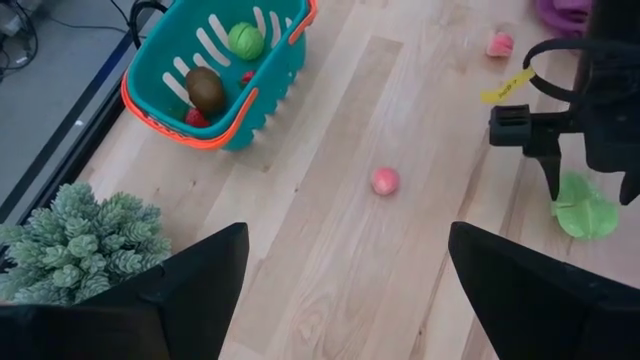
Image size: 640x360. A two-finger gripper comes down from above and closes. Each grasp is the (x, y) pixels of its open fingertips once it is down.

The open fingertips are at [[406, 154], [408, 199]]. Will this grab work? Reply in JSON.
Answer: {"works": false, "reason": "misses"}

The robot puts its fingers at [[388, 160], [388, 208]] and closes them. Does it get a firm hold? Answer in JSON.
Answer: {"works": true}

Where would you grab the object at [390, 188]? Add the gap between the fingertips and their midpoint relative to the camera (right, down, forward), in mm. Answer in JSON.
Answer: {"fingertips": [[362, 179], [406, 188]], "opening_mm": 52, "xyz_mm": [74, 1, 389]}

